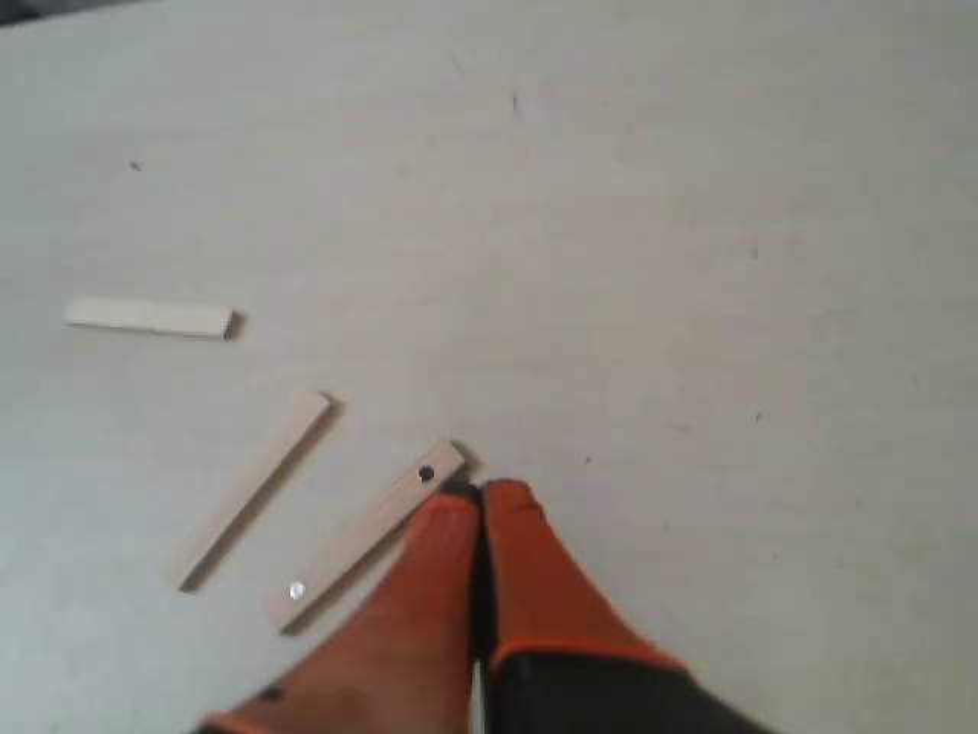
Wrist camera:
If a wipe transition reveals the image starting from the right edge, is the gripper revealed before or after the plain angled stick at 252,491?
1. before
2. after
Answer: 1. before
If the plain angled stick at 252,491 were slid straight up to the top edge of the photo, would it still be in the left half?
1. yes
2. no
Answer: 1. yes
